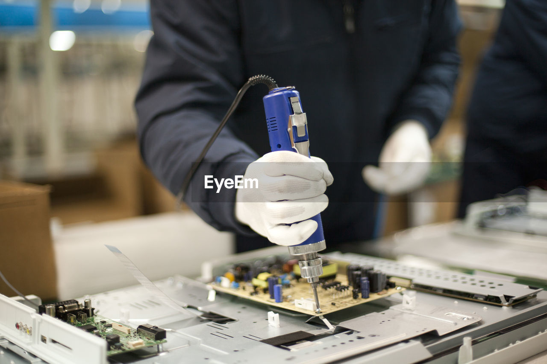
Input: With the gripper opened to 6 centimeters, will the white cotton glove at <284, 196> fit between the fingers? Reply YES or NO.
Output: NO
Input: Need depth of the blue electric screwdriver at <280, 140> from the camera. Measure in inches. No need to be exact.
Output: roughly 32 inches
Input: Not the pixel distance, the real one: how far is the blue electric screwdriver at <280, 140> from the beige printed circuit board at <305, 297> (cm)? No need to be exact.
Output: roughly 18 centimeters
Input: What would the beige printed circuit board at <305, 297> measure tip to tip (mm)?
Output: roughly 212 millimeters
